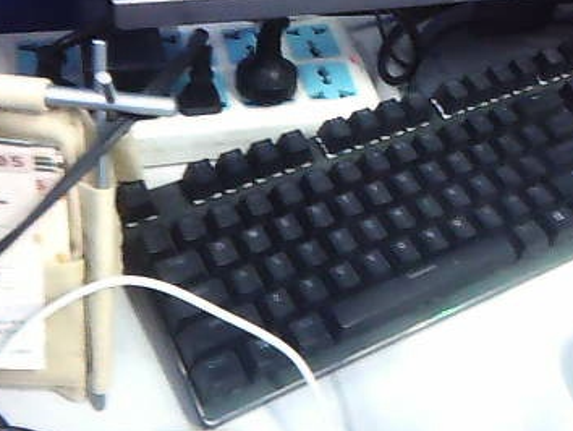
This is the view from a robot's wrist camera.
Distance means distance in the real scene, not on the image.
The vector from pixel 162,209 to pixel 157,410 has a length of 10.5 centimetres.
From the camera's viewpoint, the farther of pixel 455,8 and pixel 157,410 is pixel 455,8.
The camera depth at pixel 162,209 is 40.2 centimetres.
